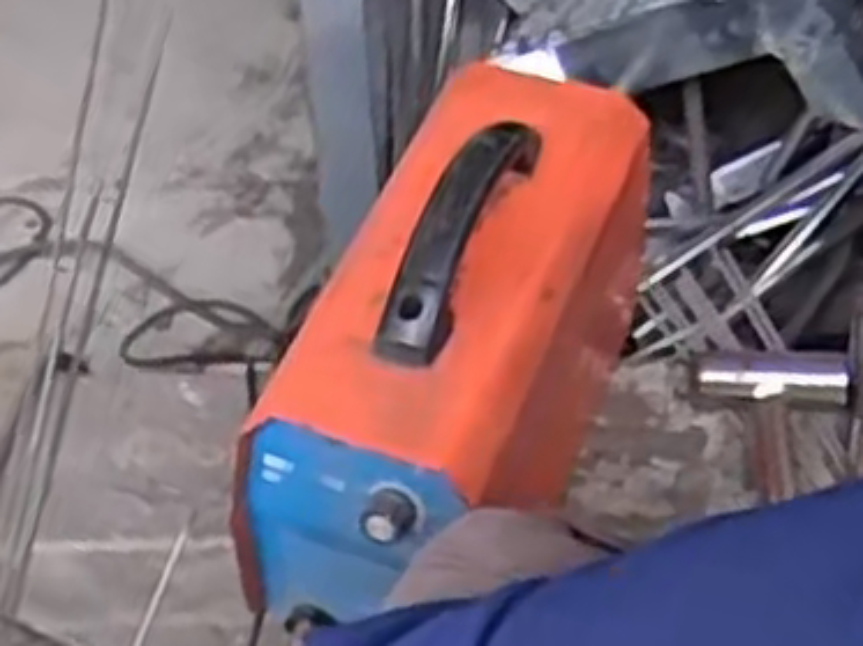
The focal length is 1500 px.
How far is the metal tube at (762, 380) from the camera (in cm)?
99.0
